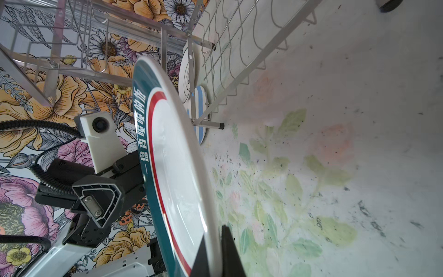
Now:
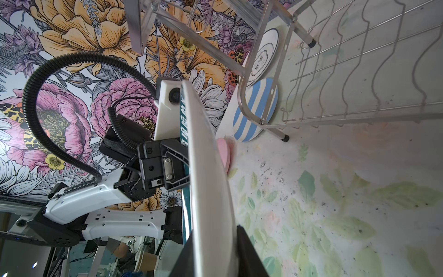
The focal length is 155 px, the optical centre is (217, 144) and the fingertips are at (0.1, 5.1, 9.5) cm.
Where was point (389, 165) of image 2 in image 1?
[278, 108]
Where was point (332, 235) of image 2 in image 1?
[270, 181]
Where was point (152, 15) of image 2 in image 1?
[52, 72]
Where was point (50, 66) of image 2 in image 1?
out of view
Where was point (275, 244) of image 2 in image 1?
[243, 217]
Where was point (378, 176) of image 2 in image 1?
[276, 119]
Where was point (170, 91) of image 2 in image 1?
[93, 123]
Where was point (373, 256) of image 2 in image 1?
[293, 178]
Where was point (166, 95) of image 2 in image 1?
[90, 127]
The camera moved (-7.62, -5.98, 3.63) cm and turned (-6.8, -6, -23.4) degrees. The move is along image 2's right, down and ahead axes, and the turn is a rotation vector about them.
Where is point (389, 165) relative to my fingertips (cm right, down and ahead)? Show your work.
Same point in image 1: (278, 108)
Lens distortion: small
Without the rotation = (278, 108) rotated by (6.8, 6, 23.4) degrees = (313, 119)
Shift in x = 313 - 389 = -76 px
Pixels from centre = 313 - 217 = 96 px
Depth = (focal length * move right - pixels from centre * move ahead) / shift = (155 * (-7.62) - 96 * 3.63) / (-76) = (-1181.1 - 348.48) / (-76) = -1529.58 / (-76) = 20.1 cm
Right of the camera ≈ 22.4 cm
Down from the camera ≈ 2.5 cm
Offset = (right, down, depth) - fingertips = (22.4, 2.5, 20.1) - (0.1, 5.1, 9.5) = (22.3, -2.6, 10.6) cm
Would the fingertips close on that exact spot? no
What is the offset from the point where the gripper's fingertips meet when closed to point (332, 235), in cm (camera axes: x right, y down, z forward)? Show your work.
Same point in image 1: (270, 181)
Lens distortion: small
Without the rotation = (270, 181) rotated by (6.8, 6, 23.4) degrees = (271, 185)
Shift in x = 271 - 332 = -61 px
Pixels from centre = 271 - 217 = 54 px
Depth = (focal length * move right - pixels from centre * move ahead) / shift = (155 * (-7.62) - 54 * 3.63) / (-61) = (-1181.1 - 196.02) / (-61) = -1377.12 / (-61) = 22.6 cm
Right of the camera ≈ 16.9 cm
Down from the camera ≈ 12.3 cm
Offset = (right, down, depth) - fingertips = (16.9, 12.3, 22.6) - (0.1, 5.1, 9.5) = (16.8, 7.2, 13.1) cm
Would the fingertips close on that exact spot? no
